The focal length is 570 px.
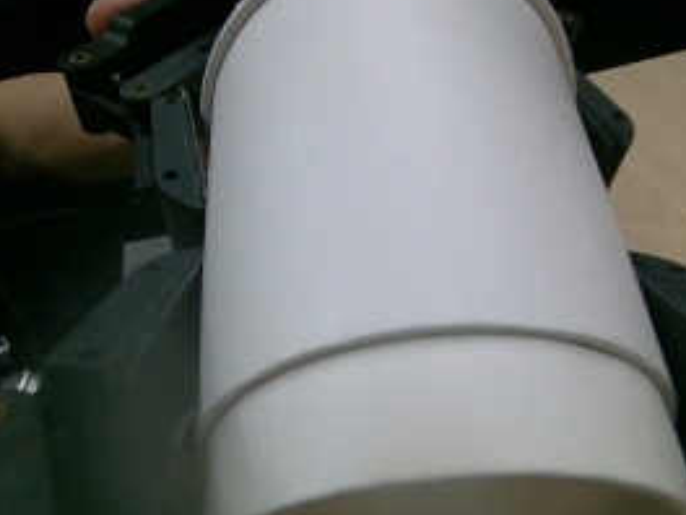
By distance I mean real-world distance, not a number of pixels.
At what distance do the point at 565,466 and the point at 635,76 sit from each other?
20.30 inches

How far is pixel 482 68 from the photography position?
7.4 centimetres

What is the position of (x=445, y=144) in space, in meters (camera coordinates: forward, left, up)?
(0.065, -0.012, 0.013)

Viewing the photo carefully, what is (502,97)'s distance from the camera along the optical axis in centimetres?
7.2

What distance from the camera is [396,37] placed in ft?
0.242

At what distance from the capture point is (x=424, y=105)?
6.8cm

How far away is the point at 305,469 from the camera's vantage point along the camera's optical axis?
52 mm

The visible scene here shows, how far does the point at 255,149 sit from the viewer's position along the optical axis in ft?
0.245

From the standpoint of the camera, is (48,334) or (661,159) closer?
(661,159)

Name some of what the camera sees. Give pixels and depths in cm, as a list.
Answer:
- cup (406,261): 5.8 cm

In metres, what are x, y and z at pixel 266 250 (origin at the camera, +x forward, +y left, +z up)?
(0.065, 0.009, 0.001)

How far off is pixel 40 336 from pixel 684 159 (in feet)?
1.563

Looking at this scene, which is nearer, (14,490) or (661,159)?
(14,490)

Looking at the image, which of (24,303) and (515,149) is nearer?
(515,149)

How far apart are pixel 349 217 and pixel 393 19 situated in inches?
1.25

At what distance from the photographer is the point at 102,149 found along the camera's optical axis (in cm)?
36.4

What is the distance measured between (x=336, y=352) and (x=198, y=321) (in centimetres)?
3.0

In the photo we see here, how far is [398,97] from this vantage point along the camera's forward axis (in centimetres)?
6.8
